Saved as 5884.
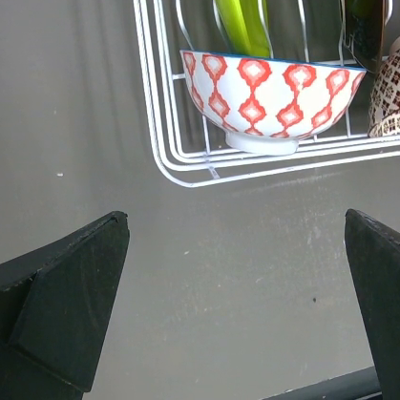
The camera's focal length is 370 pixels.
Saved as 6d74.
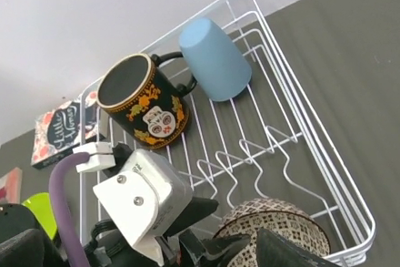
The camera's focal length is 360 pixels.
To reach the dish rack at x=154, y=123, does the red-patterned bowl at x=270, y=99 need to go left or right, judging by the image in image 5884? Left.
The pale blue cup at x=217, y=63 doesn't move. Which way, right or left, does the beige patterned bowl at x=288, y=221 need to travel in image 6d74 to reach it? Left.
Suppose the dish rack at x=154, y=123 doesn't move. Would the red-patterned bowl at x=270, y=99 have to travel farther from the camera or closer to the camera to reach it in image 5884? Farther.
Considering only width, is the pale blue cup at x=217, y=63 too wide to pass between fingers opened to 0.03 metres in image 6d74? Yes.
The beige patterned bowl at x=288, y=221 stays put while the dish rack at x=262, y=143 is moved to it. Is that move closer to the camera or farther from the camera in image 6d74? Closer.
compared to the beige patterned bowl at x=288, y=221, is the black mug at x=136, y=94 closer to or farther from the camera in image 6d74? Farther.
